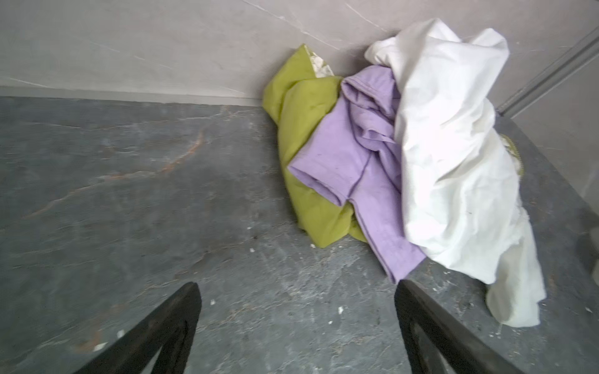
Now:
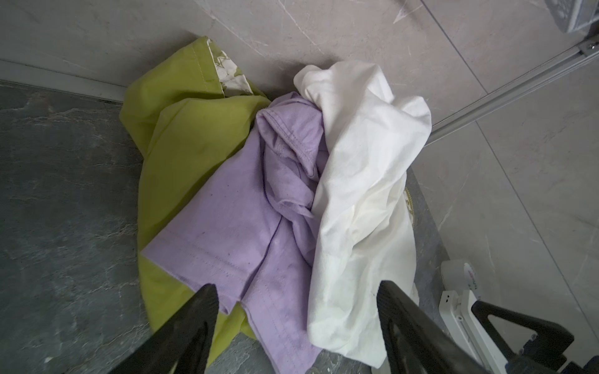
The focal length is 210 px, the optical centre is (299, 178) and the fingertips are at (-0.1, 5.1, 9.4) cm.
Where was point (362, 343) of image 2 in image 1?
[464, 257]
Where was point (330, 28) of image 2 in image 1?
[389, 8]
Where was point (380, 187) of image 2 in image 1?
[459, 116]
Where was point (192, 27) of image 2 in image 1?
[293, 44]
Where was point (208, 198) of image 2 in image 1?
[318, 135]
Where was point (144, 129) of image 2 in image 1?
[277, 107]
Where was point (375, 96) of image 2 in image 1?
[436, 39]
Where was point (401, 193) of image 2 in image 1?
[489, 128]
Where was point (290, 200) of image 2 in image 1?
[374, 129]
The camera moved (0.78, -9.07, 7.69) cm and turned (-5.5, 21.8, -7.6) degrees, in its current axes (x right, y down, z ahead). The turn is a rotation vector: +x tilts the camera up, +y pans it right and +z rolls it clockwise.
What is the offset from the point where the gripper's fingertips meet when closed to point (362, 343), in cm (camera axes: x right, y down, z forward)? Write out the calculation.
Same point in image 1: (464, 257)
Lens distortion: small
With the camera's turn undone = (464, 257) rotated by (5.5, -21.8, 7.6) degrees = (350, 235)
Parallax in y = 235 - 343 = -108 px
Pixels from centre = 235 - 178 = 57 px
Depth = (focal length × move down - pixels from centre × move ahead) / parallax = (210 × (-9.07) - 57 × 7.69) / (-108) = (-1904.7 - 438.33) / (-108) = -2343.03 / (-108) = 21.7 cm
Right of the camera ≈ 6.5 cm
Down from the camera ≈ 16.0 cm
From the fingertips = (right, down, depth) - fingertips = (6.5, 16.0, 21.7) - (-0.1, 5.1, 9.4) = (6.6, 10.9, 12.3) cm
Would the fingertips close on that exact spot? no
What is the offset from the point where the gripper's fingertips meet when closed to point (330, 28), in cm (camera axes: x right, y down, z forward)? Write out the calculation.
Same point in image 1: (389, 8)
Lens distortion: small, but non-square pixels can throw off triangulation
Depth ≈ 24.7 cm
Right of the camera ≈ 3.7 cm
Down from the camera ≈ -16.5 cm
From the fingertips = (right, down, depth) - fingertips = (3.7, -16.5, 24.7) - (-0.1, 5.1, 9.4) = (3.8, -21.6, 15.3) cm
Would the fingertips close on that exact spot? no
